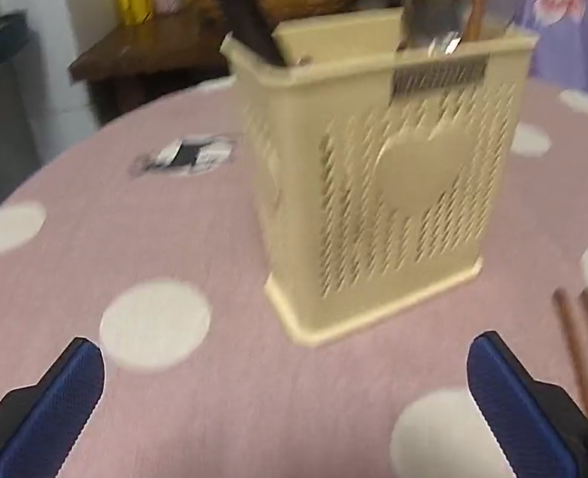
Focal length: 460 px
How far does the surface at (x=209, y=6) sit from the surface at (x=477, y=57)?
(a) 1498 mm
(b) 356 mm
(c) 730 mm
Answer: (c)
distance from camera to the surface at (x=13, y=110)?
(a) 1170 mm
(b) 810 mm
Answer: (b)
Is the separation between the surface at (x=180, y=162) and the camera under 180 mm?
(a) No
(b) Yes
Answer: (a)
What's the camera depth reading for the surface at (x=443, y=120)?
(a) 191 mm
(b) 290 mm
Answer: (a)
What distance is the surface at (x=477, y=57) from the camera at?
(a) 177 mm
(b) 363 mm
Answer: (a)
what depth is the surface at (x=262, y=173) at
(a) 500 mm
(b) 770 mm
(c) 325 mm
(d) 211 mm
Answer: (d)
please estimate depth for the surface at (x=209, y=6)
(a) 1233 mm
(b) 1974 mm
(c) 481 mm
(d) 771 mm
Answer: (d)
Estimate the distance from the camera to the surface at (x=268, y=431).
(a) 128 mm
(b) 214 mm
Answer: (b)
